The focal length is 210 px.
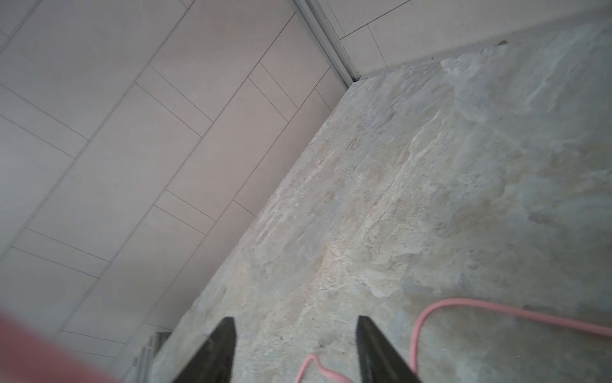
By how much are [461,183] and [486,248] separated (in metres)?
0.06

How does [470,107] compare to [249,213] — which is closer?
[470,107]

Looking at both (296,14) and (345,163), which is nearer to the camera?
(345,163)

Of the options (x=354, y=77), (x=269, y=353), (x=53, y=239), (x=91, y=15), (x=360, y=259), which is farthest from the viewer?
(x=354, y=77)

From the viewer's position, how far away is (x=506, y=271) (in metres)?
0.15

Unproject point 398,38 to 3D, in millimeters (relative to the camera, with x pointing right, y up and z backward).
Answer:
(180, 271, -372)

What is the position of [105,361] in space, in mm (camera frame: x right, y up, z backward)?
(-426, -326, -483)

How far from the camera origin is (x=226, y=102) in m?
0.44

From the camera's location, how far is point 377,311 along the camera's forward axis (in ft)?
0.63

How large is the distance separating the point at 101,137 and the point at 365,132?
0.45m

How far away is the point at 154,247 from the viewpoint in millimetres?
457

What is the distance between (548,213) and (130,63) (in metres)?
0.55

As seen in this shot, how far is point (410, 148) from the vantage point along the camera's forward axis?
263mm

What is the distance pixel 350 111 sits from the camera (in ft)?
1.35

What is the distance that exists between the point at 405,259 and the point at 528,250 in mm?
79

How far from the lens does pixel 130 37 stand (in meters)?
0.35

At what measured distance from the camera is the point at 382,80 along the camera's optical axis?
0.39 metres
